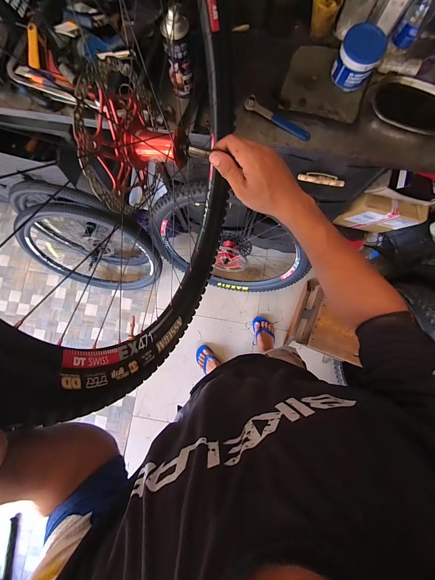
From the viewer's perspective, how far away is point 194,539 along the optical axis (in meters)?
0.18

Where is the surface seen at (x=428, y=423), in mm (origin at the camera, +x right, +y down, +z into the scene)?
(164, 103, 201)

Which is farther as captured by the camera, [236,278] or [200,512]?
[236,278]

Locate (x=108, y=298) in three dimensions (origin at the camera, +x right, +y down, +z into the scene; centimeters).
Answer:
(-64.1, 4.5, 150.1)

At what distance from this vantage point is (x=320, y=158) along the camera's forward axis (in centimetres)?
67.4

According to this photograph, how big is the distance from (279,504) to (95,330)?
4.948 ft

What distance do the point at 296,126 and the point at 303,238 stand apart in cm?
47.7

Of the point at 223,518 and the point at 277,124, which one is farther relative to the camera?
the point at 277,124

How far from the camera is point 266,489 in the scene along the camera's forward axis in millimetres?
198

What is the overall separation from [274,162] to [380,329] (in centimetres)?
26.6

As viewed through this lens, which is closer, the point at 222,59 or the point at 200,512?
the point at 200,512

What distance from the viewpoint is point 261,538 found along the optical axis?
0.554 ft

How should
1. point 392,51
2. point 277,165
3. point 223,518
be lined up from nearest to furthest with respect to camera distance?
point 223,518, point 277,165, point 392,51

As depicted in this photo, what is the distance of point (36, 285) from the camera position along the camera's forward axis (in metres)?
1.53

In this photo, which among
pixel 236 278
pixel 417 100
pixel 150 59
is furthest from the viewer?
pixel 236 278

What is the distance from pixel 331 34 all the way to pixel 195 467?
1.05 meters

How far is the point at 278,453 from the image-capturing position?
0.22 metres

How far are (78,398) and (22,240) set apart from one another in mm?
1159

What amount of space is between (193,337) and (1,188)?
1.22 m

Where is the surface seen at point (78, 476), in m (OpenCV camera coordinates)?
(-0.172, 0.231, 0.324)

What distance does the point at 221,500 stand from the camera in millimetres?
203

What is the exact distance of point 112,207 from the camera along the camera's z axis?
0.37 meters

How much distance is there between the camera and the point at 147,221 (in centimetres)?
116.6
